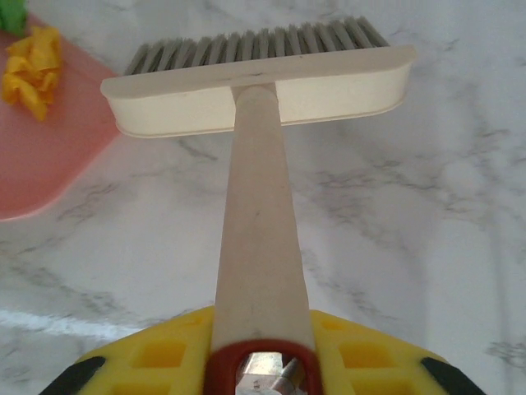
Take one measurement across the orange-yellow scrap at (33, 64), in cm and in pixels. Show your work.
Physical size ≈ 5.1 cm
Opposite edges: (26, 107), (40, 27)
Apparent size = sqrt((40 - 26)^2 + (107 - 27)^2) = 81 px
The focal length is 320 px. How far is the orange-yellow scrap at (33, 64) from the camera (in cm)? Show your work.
Distance = focal length * physical size / apparent size = 320 * 5.1 / 81 = 20.1 cm
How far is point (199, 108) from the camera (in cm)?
15.7
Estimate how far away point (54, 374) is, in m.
0.211
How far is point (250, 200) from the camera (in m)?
0.098
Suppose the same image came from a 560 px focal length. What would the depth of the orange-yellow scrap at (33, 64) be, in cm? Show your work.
Distance = focal length * physical size / apparent size = 560 * 5.1 / 81 = 35.3 cm
